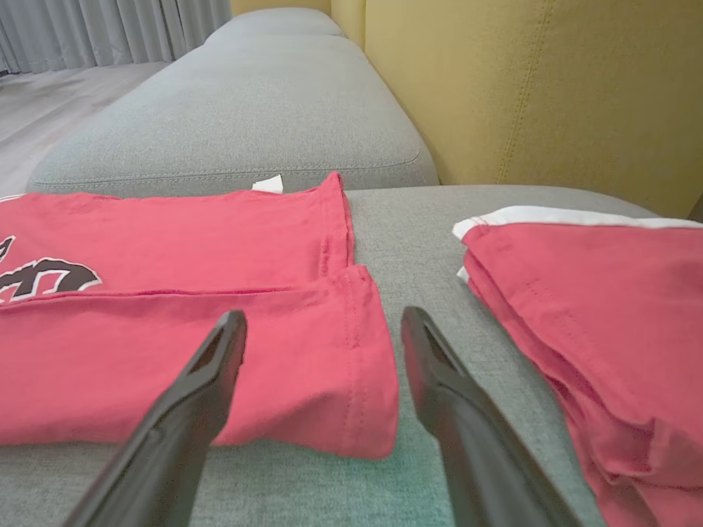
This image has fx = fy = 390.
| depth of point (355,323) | 0.157 meters |
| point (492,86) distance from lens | 0.465 meters |
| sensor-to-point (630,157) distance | 0.461 meters |
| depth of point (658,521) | 0.109 meters |
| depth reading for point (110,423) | 0.127 meters |
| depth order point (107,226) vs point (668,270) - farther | Point (107,226) |
